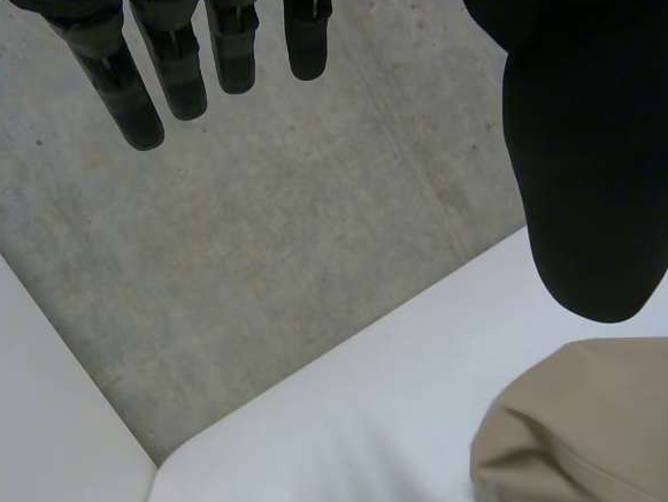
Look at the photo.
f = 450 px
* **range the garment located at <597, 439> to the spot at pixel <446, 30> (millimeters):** 590
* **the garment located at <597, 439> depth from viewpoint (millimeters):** 306
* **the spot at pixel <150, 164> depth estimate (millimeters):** 621
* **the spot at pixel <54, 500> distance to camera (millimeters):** 443
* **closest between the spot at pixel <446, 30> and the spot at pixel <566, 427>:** spot at pixel <566, 427>
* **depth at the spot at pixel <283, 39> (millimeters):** 634
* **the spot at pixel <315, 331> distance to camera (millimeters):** 695
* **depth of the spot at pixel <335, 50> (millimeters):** 650
